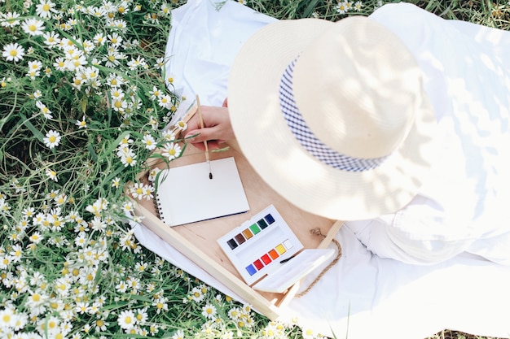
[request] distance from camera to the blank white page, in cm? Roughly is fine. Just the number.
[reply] 159
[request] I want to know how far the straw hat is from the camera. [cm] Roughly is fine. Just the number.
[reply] 119
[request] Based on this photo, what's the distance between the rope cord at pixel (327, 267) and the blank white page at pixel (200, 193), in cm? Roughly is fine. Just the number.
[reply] 32
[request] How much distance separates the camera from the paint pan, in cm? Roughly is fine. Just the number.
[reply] 159
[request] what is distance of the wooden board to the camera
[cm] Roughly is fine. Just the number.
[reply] 159
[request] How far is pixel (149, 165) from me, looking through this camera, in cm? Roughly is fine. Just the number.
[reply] 154
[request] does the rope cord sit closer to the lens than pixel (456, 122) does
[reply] no
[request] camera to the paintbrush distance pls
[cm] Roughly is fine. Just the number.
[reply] 154
